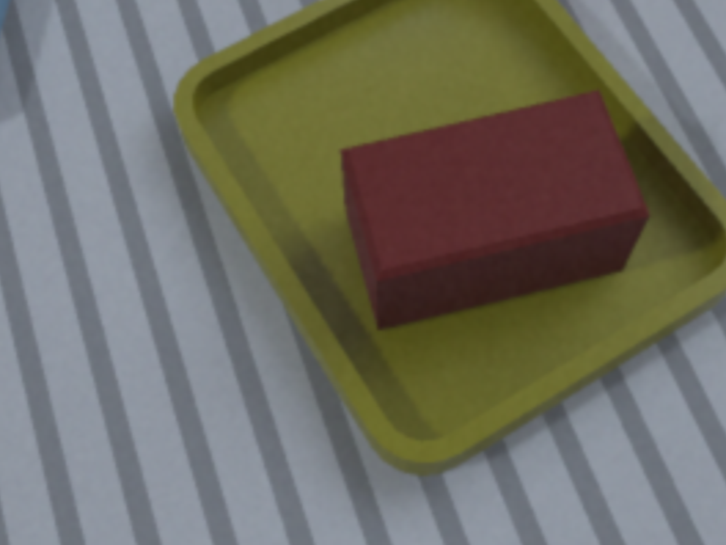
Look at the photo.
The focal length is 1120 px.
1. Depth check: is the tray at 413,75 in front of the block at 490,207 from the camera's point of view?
No.
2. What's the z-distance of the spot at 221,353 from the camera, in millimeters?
223 mm from the camera.
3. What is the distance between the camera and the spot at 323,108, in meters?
Close to 0.241 m.
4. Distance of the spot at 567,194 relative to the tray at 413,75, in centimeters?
Around 5.8 cm, point to point.
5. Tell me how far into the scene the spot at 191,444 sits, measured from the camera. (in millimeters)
216 mm.
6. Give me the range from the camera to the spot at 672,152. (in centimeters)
Roughly 22.6 cm.
